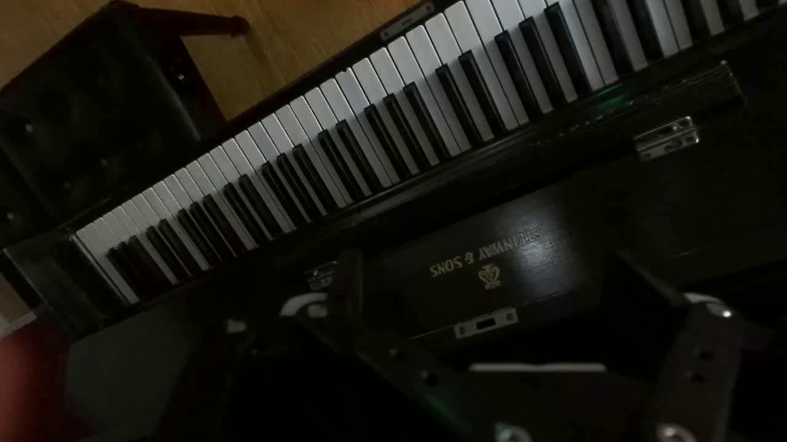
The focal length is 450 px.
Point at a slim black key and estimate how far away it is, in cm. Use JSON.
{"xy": [372, 114], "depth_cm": 53.5}
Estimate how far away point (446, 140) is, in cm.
53.0
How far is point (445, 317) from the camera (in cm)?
41.7
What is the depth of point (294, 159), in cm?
57.3
